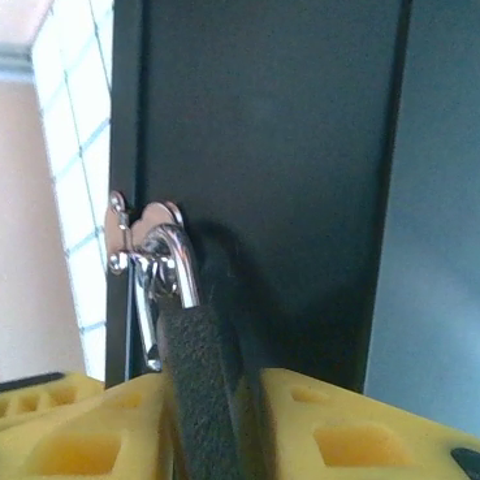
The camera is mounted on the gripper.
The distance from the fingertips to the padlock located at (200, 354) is 1 inch.
